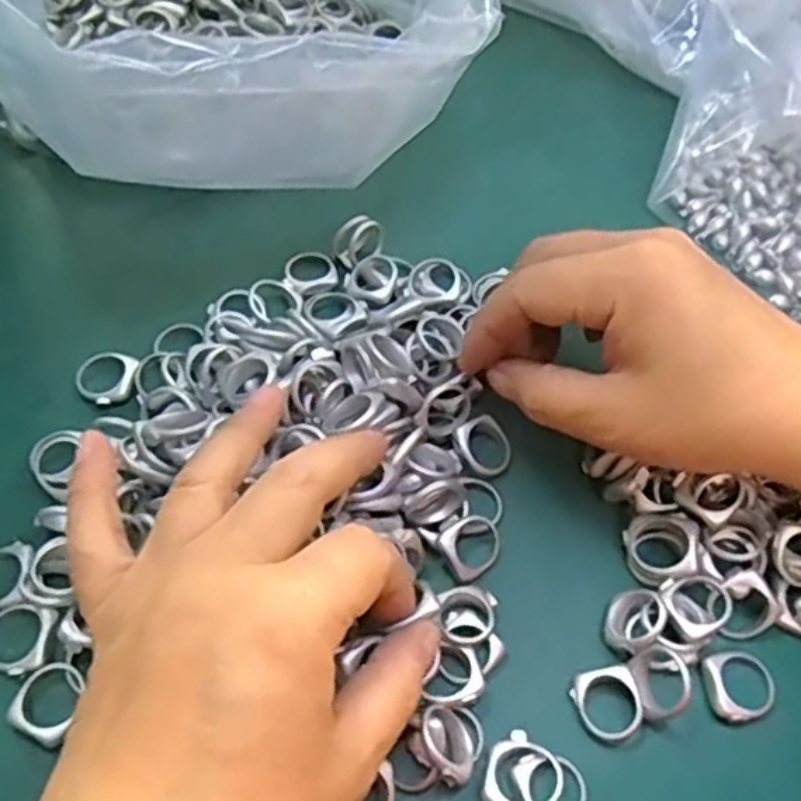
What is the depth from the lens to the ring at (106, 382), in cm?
31.8
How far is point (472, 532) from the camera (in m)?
0.280
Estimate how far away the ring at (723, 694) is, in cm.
26.7
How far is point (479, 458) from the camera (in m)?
0.305
